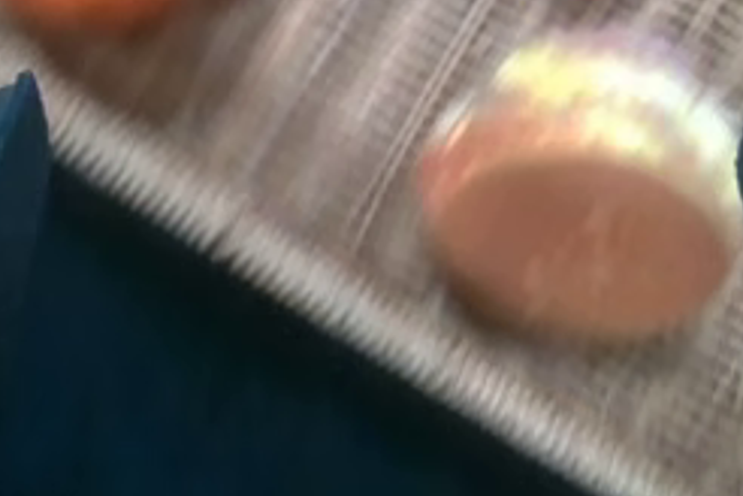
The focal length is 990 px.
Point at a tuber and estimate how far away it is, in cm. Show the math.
Location: (587, 219)
Opposite edges: (482, 91), (704, 314)
Size in pixels = sqrt((704 - 482)^2 + (314 - 91)^2) = 315 px
Actual size: about 7.5 cm
Depth = focal length * actual size / size in pixels = 990 * 7.5 / 315 = 23.6 cm
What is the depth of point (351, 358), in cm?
27.6
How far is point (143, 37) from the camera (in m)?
0.28
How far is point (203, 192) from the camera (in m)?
0.21
